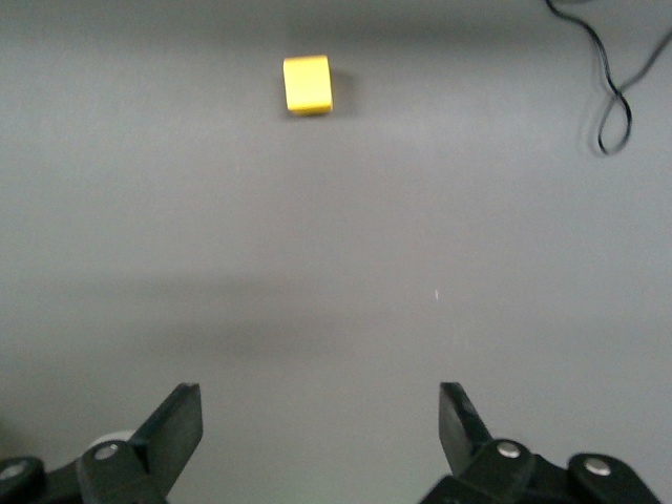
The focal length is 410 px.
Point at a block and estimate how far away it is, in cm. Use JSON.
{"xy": [307, 72], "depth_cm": 45.2}
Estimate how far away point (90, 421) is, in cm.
59.8
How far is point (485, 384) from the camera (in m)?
0.577
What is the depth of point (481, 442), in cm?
11.2
